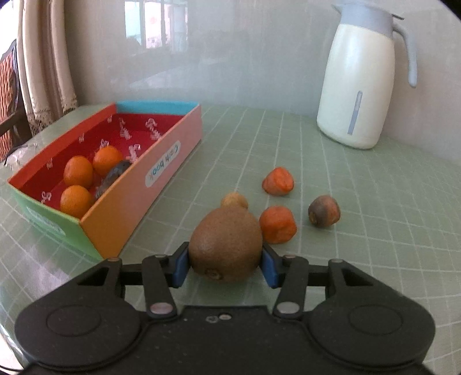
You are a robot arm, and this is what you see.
Which is smaller in real life, the brown round fruit near (324, 211) or the kiwi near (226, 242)?
Answer:
brown round fruit
camera frame: the location of the box near (138, 130) relative to the kiwi near (226, 242), as left/right, up/down, forward/back distances? (Unit: inches) Roughly is fine. Positive means right and down and forward.
Answer:
-6, -6, 9
To get the brown round fruit near (324, 211) to the horizontal middle of the wrist-camera image, which way does it need to be moved sideways?
Answer:
left
Judging by the photo, is the kiwi more to the left or more to the right than the white jug?
Answer:
left
